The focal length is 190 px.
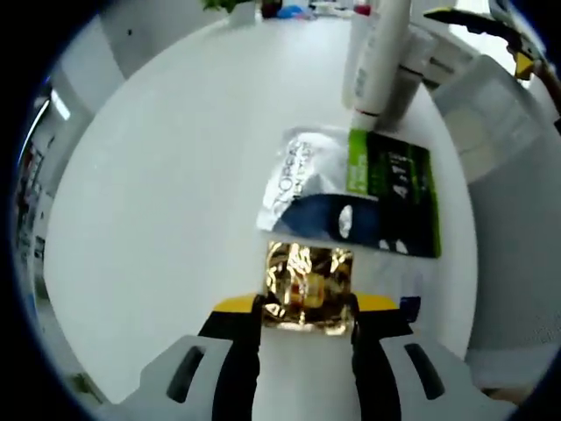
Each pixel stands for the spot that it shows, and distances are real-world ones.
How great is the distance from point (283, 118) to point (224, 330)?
0.637 ft

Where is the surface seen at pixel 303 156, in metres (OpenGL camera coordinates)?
(0.004, 0.053, -0.160)

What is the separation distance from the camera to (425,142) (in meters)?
0.17

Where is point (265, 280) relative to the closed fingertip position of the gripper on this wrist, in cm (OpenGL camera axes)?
(-2.2, 0.4, -0.3)

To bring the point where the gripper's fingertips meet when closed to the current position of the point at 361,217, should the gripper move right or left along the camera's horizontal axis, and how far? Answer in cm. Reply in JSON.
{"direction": "right", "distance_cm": 5.1}

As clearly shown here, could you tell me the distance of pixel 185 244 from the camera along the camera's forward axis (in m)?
0.14

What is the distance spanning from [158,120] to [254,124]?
7.29 inches

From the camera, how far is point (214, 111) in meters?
0.20

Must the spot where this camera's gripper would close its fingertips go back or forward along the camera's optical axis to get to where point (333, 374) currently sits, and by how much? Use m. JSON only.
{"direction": "back", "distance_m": 0.024}

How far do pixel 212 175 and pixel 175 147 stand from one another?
8.1cm

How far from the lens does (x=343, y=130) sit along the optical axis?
0.17 meters

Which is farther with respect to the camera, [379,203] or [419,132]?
[419,132]

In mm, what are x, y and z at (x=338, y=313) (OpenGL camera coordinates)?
(28, -69, -117)

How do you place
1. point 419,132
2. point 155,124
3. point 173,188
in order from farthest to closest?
point 155,124
point 419,132
point 173,188

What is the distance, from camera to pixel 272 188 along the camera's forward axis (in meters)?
0.15

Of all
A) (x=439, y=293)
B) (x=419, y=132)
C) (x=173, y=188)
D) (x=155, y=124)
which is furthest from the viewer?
(x=155, y=124)

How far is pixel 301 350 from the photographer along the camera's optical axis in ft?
0.36

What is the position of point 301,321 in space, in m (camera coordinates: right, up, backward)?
(0.002, -0.074, -0.116)

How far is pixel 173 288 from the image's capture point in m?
0.12

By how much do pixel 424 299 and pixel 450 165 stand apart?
0.16 meters

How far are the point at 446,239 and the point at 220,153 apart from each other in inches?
9.26

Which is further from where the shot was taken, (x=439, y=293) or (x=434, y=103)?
(x=434, y=103)

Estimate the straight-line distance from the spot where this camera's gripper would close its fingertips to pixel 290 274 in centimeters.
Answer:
1.0

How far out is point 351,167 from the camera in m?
0.15

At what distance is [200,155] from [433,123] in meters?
0.30

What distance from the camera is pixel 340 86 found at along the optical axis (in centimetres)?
20.7
